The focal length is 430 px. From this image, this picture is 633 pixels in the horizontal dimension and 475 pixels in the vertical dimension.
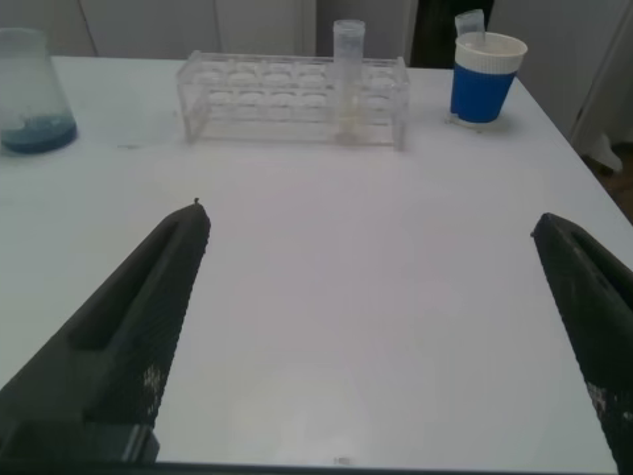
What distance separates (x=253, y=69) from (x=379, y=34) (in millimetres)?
837

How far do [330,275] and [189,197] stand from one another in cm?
16.3

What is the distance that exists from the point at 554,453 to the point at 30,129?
1.727 ft

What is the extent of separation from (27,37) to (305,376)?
43.6 cm

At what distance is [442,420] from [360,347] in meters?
0.07

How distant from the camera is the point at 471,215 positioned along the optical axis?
385 millimetres

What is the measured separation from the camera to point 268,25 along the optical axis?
112.8cm

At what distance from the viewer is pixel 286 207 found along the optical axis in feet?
1.29

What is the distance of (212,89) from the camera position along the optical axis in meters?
0.47

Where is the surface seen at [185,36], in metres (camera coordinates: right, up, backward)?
(-0.402, 0.618, -1.334)

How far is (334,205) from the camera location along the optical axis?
395 millimetres

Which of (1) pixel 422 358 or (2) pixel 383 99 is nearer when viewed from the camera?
(1) pixel 422 358

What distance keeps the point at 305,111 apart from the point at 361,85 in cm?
6.9

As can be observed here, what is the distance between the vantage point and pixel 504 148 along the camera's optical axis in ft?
1.55

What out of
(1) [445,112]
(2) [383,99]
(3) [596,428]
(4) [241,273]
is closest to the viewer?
(3) [596,428]

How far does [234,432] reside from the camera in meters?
0.24

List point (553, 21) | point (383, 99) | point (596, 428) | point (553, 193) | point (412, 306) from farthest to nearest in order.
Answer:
1. point (553, 21)
2. point (383, 99)
3. point (553, 193)
4. point (412, 306)
5. point (596, 428)

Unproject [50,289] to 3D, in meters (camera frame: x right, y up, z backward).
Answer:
(-0.197, -0.039, -0.323)

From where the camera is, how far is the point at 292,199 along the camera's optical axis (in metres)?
0.40

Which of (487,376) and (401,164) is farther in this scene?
(401,164)

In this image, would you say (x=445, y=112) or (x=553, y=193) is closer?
(x=553, y=193)

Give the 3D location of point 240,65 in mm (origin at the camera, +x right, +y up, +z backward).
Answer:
(-85, 194, -487)

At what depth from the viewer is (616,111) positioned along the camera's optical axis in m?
1.62
